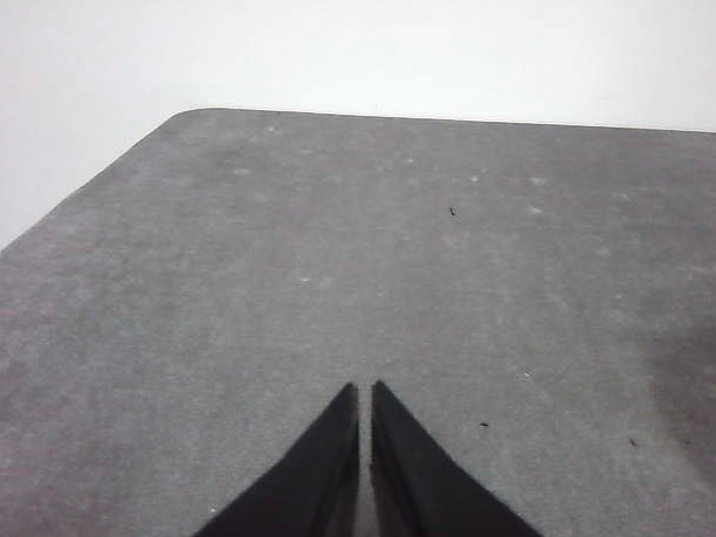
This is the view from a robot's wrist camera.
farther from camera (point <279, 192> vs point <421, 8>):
Point <421, 8>
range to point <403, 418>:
102 mm
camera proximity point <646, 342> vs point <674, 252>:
Point <646, 342>
